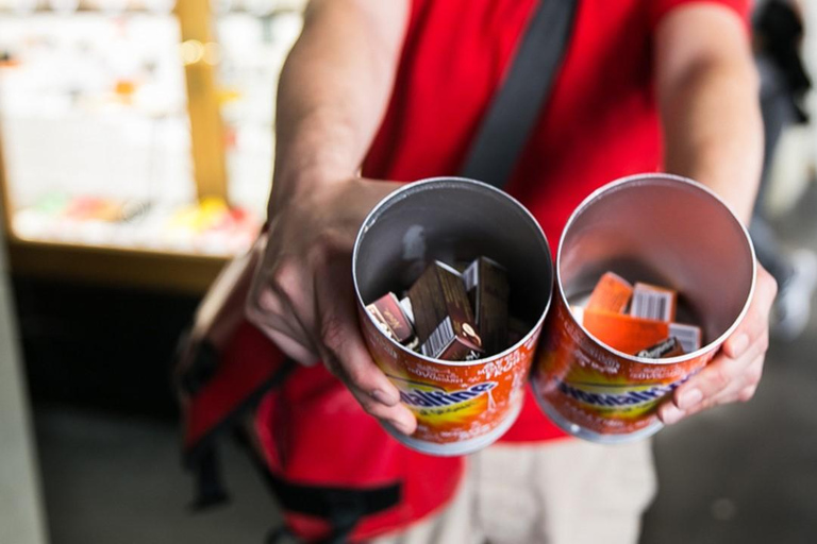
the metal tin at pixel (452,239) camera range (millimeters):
592
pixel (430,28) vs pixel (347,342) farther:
pixel (430,28)
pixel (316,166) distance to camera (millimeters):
606
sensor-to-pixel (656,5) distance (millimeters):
718
